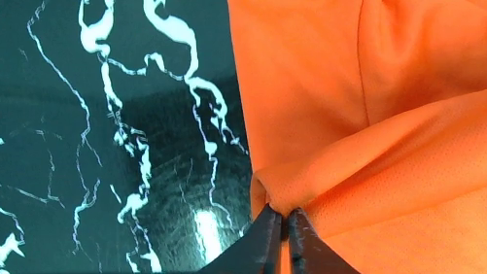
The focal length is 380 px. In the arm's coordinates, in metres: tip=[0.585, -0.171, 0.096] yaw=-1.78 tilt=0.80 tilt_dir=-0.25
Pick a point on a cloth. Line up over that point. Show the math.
Cloth: pixel (420, 80)
Spot straight below the gripper: (286, 217)
Error right in the picture ≈ 0.074 m
Error up in the picture ≈ 0.065 m
Picture right, in the arm's axes = (cos(yaw), sin(yaw)) = (cos(-1.78), sin(-1.78)) = (-0.208, -0.978)
Picture up, in the arm's axes = (-sin(yaw), cos(yaw)) = (0.978, -0.208)
Move = error right × picture right + error up × picture up = 0.074 × (-0.208, -0.978) + 0.065 × (0.978, -0.208) = (0.048, -0.086) m
Goal = tip + move = (0.585, -0.171) + (0.048, -0.086) = (0.633, -0.257) m
Distance to move = √(0.048² + (-0.086)²) = 0.098 m
Lined up to begin with (within 0.02 m)? 0.098 ≥ 0.02, so no
